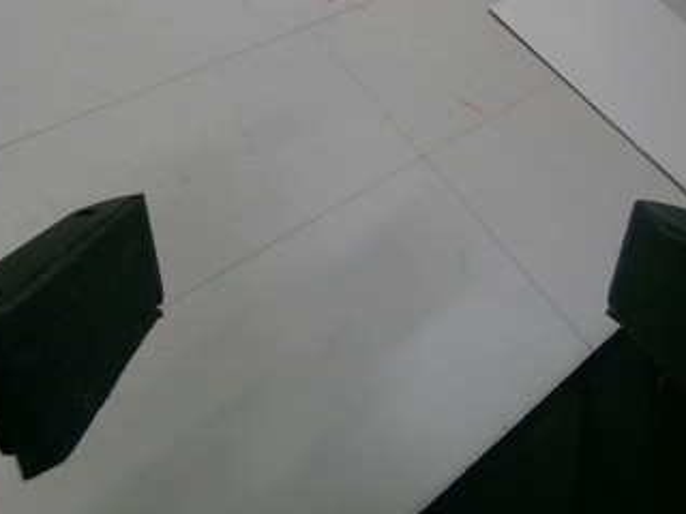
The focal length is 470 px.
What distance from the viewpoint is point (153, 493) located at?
143mm

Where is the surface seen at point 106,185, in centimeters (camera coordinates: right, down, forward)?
(-9.3, -2.8, 18.4)

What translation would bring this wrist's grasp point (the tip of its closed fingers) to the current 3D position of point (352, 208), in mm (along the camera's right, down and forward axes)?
(-3, -15, 85)

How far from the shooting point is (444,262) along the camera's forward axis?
0.616ft

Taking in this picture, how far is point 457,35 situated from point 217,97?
5.11 inches

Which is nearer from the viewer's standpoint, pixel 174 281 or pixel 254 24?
pixel 174 281

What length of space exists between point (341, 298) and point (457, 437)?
6.4 cm

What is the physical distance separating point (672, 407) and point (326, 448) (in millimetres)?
132

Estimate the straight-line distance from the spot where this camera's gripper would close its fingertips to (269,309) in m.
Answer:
0.076

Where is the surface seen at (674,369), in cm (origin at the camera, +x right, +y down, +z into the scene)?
(5.4, 1.9, 7.5)

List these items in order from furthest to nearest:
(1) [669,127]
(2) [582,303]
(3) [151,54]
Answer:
(1) [669,127], (3) [151,54], (2) [582,303]

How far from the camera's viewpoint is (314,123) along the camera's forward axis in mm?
208

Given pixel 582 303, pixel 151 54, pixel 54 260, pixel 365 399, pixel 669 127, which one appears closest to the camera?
pixel 54 260

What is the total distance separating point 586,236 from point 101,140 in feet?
0.687

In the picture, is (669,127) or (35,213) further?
(669,127)

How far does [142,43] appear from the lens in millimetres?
215

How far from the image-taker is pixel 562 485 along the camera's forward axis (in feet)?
0.519

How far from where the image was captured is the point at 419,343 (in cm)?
17.3

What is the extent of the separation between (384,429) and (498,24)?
0.718 feet

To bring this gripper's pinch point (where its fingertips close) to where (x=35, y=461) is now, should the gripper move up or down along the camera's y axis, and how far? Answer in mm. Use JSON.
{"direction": "down", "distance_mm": 32}

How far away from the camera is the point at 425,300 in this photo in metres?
0.180

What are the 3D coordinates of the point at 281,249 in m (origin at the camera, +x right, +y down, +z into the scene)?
(-0.024, -0.003, 0.181)

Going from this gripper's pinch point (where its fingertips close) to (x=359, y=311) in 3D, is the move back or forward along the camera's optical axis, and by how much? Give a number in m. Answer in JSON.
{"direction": "forward", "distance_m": 0.067}

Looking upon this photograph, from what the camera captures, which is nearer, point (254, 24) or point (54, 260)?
point (54, 260)

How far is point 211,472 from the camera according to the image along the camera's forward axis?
0.484ft

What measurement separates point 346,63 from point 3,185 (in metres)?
0.154

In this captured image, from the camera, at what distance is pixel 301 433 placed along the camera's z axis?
0.155 metres
